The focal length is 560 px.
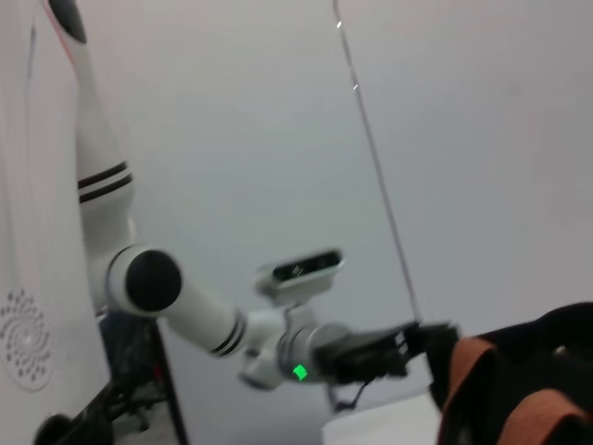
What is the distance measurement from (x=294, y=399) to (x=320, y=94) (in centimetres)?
47.9

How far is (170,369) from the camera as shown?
34.88 inches

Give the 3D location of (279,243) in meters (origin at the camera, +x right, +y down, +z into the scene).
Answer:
(-0.037, 0.031, 0.879)

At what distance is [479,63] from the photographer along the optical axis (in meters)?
0.872

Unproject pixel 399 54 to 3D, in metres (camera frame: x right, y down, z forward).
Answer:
(0.150, -0.262, 0.870)

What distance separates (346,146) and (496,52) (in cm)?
27.0

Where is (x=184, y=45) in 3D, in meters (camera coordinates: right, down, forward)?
(-0.182, -0.274, 0.870)

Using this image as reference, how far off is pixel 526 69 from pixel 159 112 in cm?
57.0

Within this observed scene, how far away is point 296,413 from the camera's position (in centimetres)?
88.6

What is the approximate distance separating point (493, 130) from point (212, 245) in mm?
472

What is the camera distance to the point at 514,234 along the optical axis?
88.3cm

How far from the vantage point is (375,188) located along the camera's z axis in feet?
2.880

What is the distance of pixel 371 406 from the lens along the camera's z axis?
887mm

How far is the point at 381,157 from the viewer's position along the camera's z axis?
87.6 centimetres

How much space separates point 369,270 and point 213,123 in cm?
33.4

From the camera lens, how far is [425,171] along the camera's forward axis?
87.8cm

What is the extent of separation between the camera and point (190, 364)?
88.7 cm

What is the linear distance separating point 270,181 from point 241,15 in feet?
0.845
